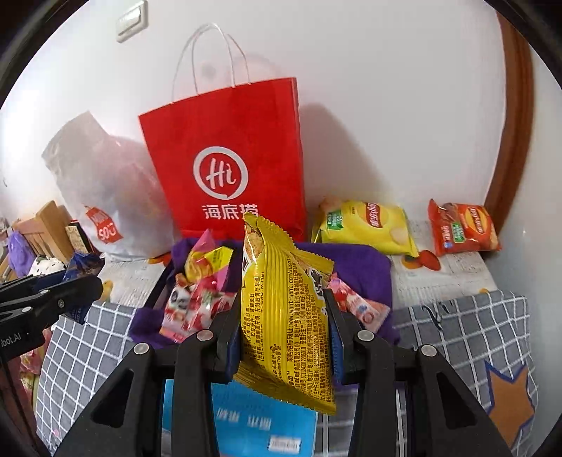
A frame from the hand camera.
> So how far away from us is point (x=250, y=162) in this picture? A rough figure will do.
Roughly 268 millimeters
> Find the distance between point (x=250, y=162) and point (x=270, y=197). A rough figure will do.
Roughly 57 millimeters
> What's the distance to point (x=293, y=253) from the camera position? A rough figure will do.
Roughly 107 millimeters
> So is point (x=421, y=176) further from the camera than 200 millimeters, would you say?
Yes
